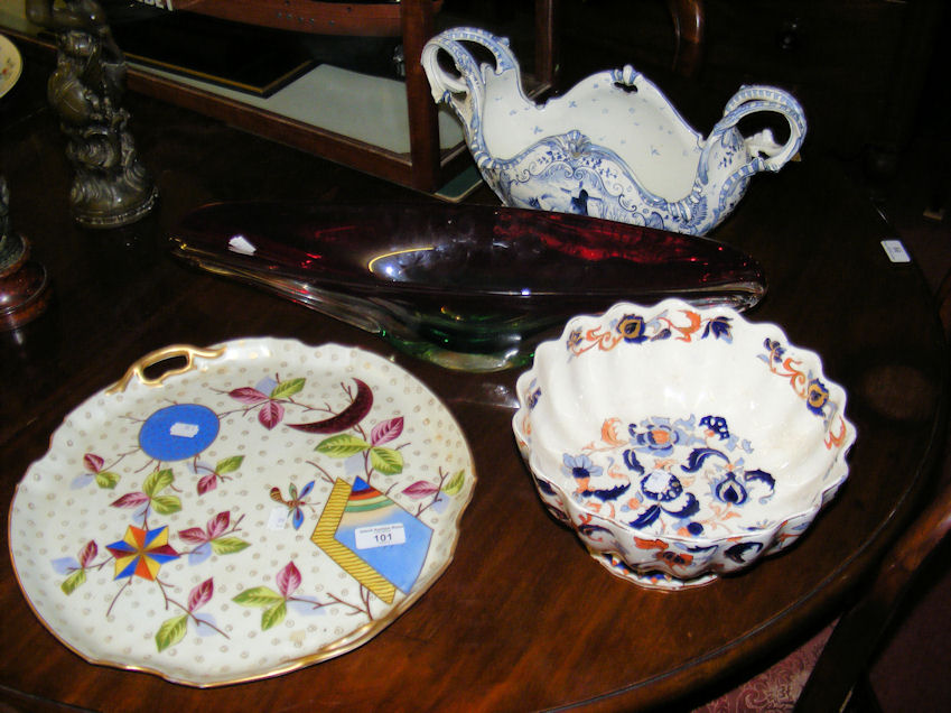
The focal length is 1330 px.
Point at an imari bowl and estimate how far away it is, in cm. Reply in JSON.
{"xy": [680, 437], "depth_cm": 93.4}
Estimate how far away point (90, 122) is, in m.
1.087
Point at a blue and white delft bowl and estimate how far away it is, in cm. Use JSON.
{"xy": [606, 141], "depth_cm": 111.9}
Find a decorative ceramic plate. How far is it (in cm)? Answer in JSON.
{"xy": [241, 510], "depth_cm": 90.2}
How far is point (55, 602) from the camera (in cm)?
84.7
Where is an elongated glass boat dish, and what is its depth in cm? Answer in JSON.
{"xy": [457, 269], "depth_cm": 106.2}
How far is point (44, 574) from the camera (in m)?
0.860
